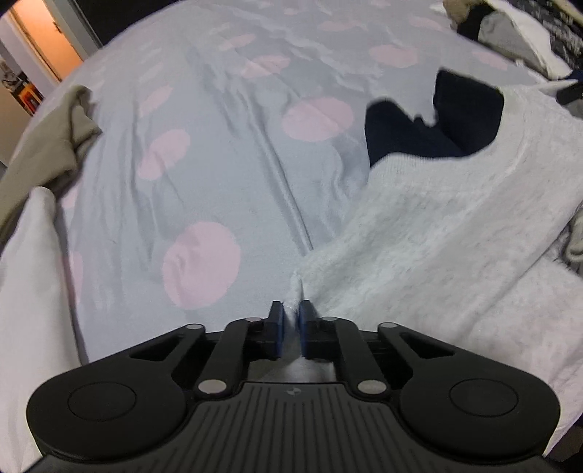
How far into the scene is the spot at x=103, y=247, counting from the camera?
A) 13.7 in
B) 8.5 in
B
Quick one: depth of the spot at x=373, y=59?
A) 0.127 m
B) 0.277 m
B
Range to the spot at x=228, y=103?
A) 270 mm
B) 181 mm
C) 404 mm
A
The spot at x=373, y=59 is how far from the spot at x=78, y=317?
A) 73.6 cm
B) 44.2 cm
B
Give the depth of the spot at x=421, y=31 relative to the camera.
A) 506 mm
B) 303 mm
B
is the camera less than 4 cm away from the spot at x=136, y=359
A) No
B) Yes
A
